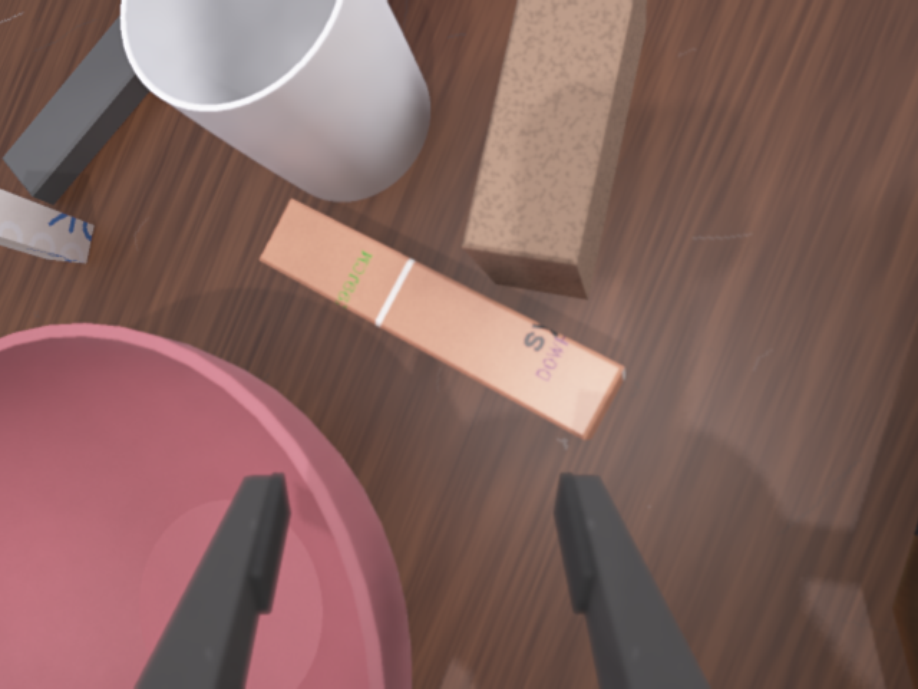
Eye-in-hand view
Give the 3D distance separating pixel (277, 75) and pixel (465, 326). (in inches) 4 inches
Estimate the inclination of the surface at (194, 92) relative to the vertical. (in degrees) 1 degree
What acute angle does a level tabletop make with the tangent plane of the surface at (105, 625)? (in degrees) 35 degrees
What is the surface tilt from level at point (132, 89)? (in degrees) 89 degrees
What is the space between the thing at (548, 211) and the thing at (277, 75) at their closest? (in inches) 1 inch
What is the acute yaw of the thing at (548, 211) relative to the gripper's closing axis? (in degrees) 77 degrees
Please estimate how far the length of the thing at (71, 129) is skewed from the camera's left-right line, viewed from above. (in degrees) 44 degrees
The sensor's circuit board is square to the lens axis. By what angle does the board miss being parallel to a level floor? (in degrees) 16 degrees
